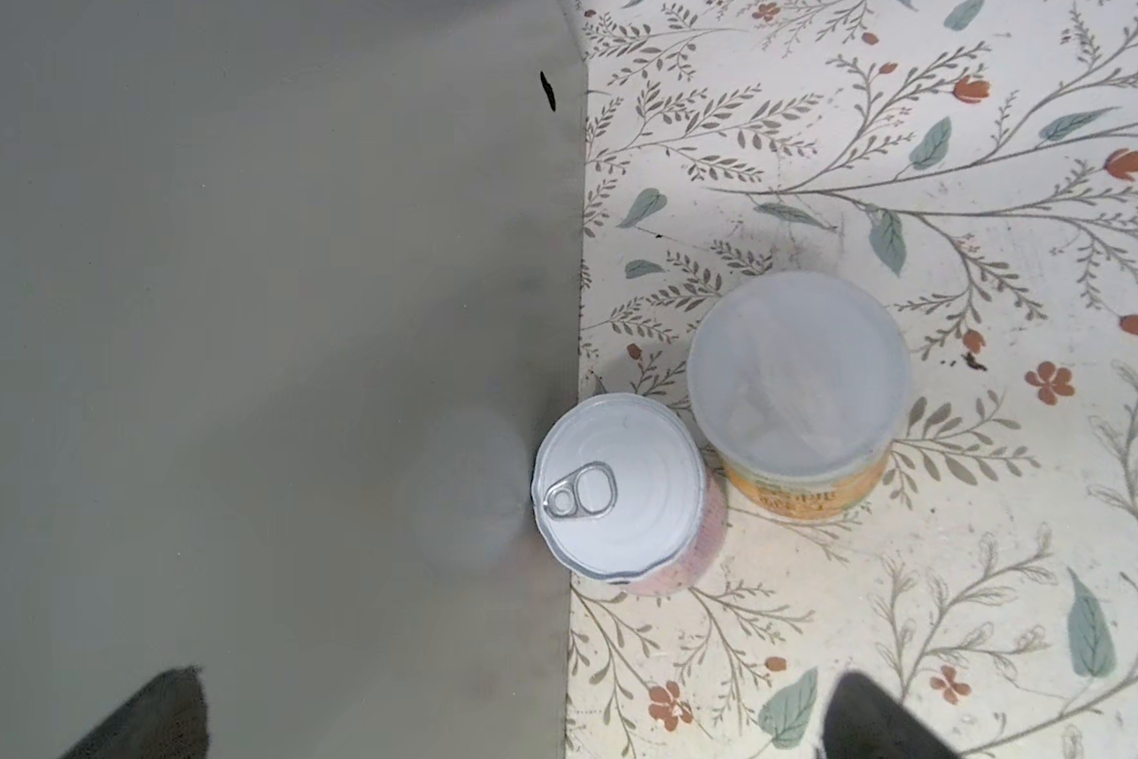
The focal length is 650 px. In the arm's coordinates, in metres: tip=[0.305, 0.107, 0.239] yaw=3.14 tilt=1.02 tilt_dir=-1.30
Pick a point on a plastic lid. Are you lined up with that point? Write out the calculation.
Plastic lid: pixel (799, 376)
Where the gripper would land, going straight down: (721, 709)
Error right in the image ≈ 0.055 m
Error up in the image ≈ 0.099 m
Image right, in the arm's axes = (cos(yaw), sin(yaw)) = (cos(3.14), sin(3.14)) = (-1.000, 0.002)
Image up, in the arm's axes = (-sin(yaw), cos(yaw)) = (-0.002, -1.000)
Move = error right × image right + error up × image up = 0.055 × (-1.000, 0.002) + 0.099 × (-0.002, -1.000) = (-0.055, -0.099) m
Goal = tip + move = (0.305, 0.107) + (-0.055, -0.099) = (0.250, 0.008) m
Distance to move = √((-0.055)² + (-0.099)²) = 0.113 m
Lined up (within 0.02 m)? 0.113 ≥ 0.02, so no
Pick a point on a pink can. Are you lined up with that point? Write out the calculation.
Pink can: pixel (613, 485)
Where the gripper would land, going straight down: (721, 709)
Error right in the image ≈ -0.024 m
Error up in the image ≈ 0.078 m
Image right, in the arm's axes = (cos(yaw), sin(yaw)) = (cos(3.14), sin(3.14)) = (-1.000, 0.002)
Image up, in the arm's axes = (-sin(yaw), cos(yaw)) = (-0.002, -1.000)
Move = error right × image right + error up × image up = -0.024 × (-1.000, 0.002) + 0.078 × (-0.002, -1.000) = (0.024, -0.078) m
Goal = tip + move = (0.305, 0.107) + (0.024, -0.078) = (0.329, 0.029) m
Distance to move = √(0.024² + (-0.078)²) = 0.082 m
Lined up (within 0.02 m)? 0.082 ≥ 0.02, so no
